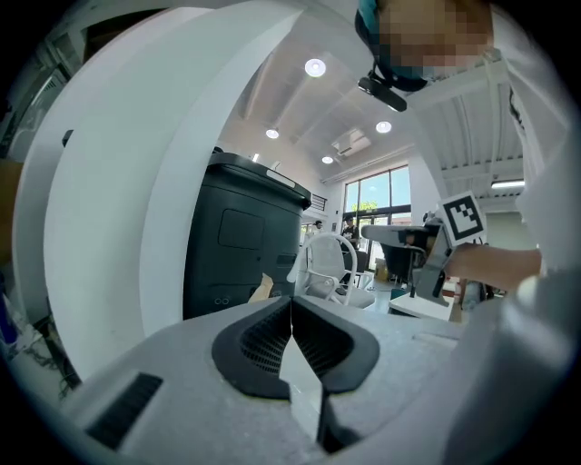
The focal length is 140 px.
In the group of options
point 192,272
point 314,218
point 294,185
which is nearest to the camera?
point 192,272

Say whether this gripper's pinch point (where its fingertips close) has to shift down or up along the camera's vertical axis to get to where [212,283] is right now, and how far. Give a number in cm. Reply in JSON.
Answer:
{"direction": "down", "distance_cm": 12.7}

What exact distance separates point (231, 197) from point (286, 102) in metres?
5.403

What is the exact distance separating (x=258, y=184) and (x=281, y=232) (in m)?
0.214

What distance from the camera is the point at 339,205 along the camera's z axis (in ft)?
22.199

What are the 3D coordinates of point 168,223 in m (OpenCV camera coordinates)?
(-0.207, -0.009, 0.189)

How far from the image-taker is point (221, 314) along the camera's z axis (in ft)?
0.241

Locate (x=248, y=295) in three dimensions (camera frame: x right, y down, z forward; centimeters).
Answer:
(-15.7, 25.1, 47.6)

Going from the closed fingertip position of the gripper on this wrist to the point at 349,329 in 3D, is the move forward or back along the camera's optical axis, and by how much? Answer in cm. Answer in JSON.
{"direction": "back", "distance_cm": 5.2}

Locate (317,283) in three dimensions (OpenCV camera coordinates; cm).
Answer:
(22.9, 46.2, 109.7)

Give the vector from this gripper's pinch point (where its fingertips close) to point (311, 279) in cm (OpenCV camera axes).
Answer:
(17.4, 36.7, 99.0)

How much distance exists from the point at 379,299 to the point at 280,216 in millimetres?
3169

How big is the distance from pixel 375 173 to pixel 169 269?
23.628 feet

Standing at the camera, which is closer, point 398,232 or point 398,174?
point 398,232

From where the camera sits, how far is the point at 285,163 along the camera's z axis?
581.0 cm

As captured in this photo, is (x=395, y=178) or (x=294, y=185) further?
(x=395, y=178)

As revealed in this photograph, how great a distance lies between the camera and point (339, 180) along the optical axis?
6.894m

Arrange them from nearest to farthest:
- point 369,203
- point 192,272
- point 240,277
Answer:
1. point 192,272
2. point 240,277
3. point 369,203

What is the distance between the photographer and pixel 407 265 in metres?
0.179

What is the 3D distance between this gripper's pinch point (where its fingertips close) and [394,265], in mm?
207

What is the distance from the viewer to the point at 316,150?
5939 mm

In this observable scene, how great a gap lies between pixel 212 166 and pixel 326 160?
6.924m

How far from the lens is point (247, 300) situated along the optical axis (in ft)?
1.550

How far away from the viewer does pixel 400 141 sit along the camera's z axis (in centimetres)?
374.5

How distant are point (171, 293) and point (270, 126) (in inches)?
260.18

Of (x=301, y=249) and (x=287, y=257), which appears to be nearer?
(x=301, y=249)

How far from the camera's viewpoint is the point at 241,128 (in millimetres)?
4618
